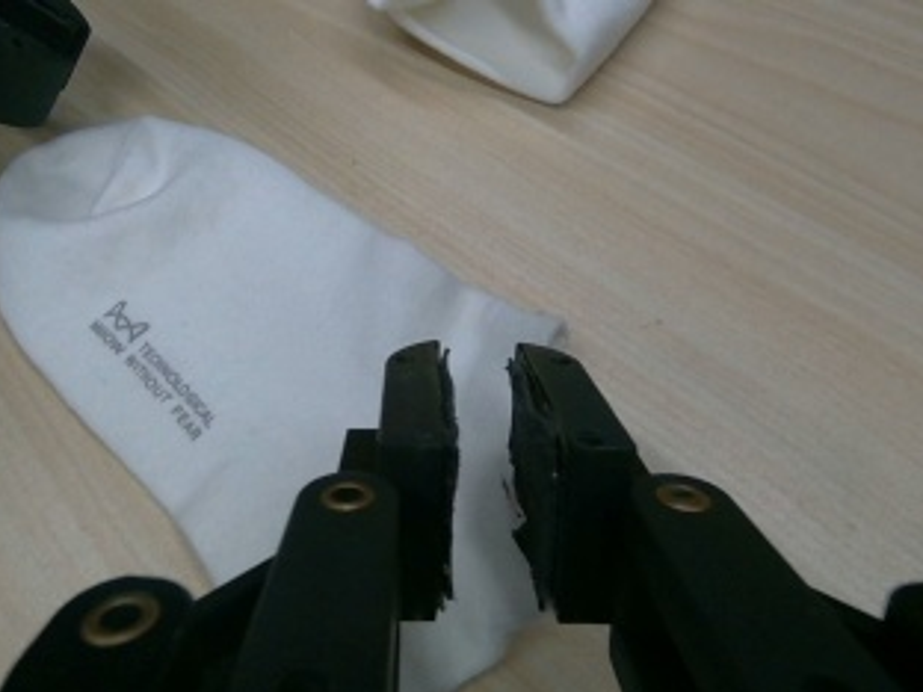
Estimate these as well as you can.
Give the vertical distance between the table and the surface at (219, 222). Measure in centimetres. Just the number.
0.0

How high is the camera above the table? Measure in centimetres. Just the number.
13.4

